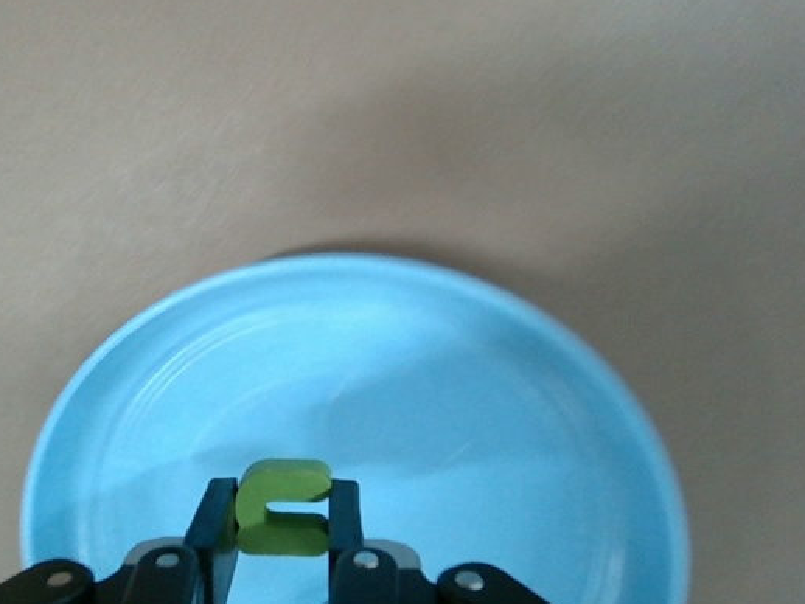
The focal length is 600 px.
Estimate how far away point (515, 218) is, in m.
0.179
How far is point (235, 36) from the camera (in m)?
0.175
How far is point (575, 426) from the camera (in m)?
0.180
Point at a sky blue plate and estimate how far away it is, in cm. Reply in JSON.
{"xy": [494, 446], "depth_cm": 19.0}
